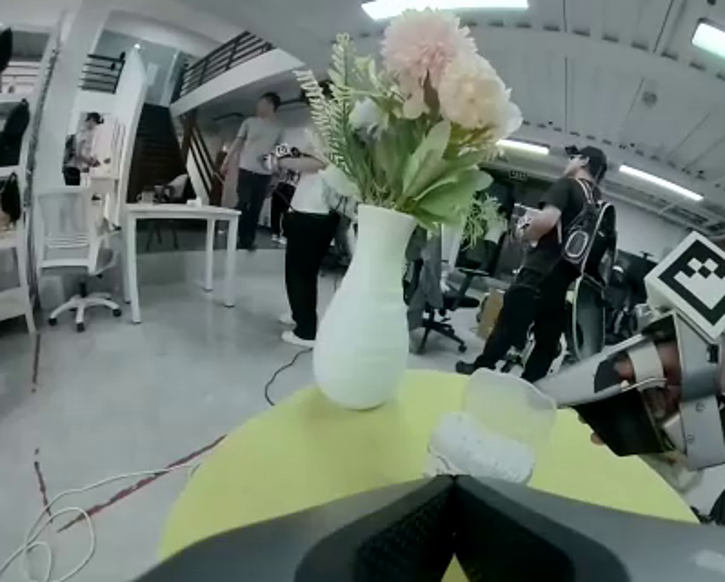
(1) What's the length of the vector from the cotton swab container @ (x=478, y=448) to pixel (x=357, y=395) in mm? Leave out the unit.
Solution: 146
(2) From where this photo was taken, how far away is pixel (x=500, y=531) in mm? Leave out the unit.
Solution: 56
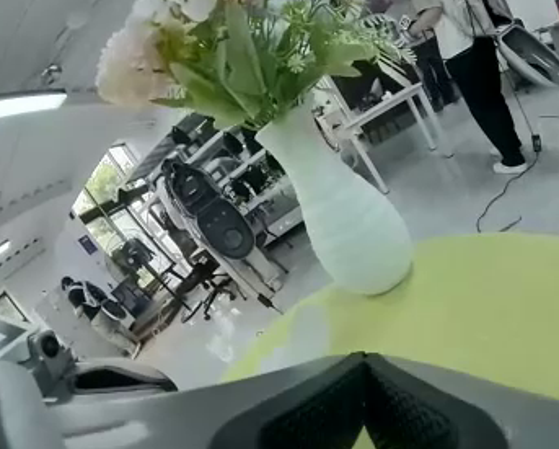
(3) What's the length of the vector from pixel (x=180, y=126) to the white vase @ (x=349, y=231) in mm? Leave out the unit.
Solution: 3085
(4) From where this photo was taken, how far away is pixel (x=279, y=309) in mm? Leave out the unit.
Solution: 1829
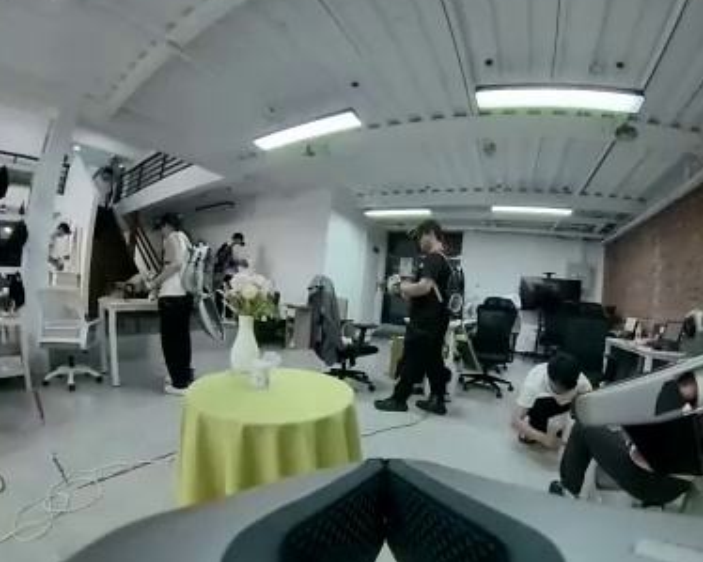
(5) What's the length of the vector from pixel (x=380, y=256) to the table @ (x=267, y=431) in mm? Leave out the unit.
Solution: 5291
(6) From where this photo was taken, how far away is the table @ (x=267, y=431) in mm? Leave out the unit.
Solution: 571
